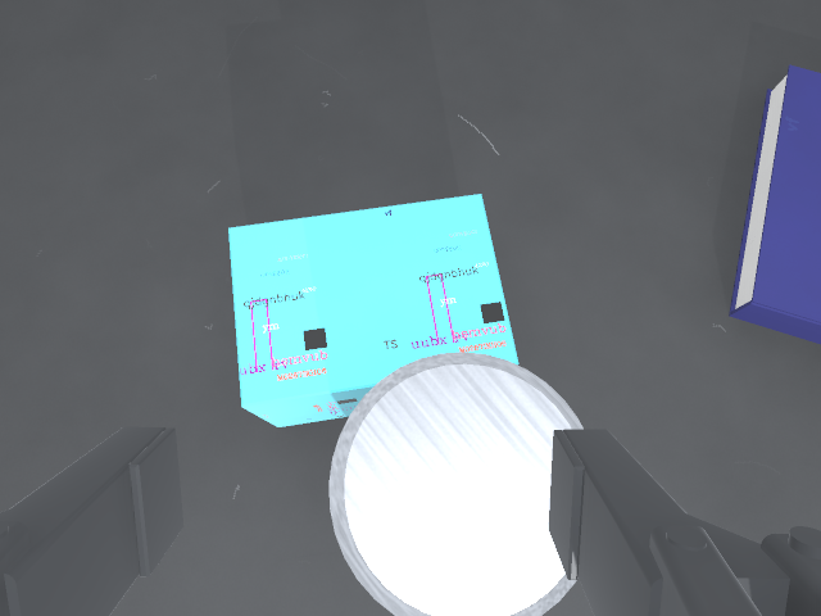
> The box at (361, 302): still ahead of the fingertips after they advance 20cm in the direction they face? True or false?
False.
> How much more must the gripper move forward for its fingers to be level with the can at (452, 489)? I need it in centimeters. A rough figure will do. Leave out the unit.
2
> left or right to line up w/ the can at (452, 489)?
right
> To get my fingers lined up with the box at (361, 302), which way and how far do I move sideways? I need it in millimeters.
left: 10
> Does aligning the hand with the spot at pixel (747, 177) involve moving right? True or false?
True.
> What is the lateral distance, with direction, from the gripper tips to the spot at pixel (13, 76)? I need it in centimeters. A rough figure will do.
left: 21
